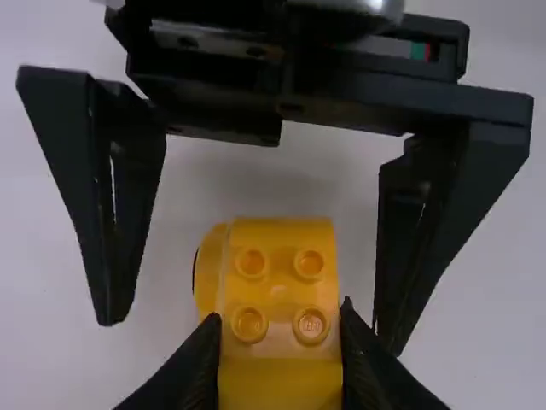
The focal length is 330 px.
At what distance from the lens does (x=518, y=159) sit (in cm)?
8.8

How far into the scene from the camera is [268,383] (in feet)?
0.271

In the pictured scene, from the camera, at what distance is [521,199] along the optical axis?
0.195 m

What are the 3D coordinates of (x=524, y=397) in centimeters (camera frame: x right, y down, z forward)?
(11.2, 8.7, 15.1)

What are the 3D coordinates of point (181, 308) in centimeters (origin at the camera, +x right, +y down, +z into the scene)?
(-4.8, 4.9, 16.2)

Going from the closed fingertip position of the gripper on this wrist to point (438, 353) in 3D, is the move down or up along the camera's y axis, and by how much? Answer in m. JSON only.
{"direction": "down", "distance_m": 0.035}

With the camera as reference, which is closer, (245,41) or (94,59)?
(245,41)

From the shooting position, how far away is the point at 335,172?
0.649ft

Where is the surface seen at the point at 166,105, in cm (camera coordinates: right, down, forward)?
(-4.3, -3.9, 12.5)

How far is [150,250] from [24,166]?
0.095 m

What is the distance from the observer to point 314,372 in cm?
8.3

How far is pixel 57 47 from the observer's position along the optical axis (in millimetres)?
233

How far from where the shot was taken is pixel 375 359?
0.065m

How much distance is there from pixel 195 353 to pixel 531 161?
23.0 centimetres

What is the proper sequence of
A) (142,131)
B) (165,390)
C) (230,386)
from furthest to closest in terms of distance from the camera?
(142,131)
(230,386)
(165,390)

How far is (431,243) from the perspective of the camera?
0.318ft

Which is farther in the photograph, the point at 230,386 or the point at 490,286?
the point at 490,286

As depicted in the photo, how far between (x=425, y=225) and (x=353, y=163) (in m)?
0.104

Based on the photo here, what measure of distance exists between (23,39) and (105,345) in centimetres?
22.5

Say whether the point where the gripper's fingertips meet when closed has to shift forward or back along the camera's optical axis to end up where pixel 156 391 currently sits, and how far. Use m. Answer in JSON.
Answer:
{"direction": "back", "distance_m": 0.039}

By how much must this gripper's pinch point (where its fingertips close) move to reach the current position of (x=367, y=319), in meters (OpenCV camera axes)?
(0.042, 0.020, 0.069)

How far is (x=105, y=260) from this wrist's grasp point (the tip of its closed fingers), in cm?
5.6

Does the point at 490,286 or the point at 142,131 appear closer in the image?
the point at 142,131

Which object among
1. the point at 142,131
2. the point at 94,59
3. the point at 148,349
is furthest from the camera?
the point at 94,59

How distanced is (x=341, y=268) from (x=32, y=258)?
6.29 inches

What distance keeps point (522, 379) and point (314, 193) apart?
134 mm

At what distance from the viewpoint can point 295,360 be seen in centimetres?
8.3
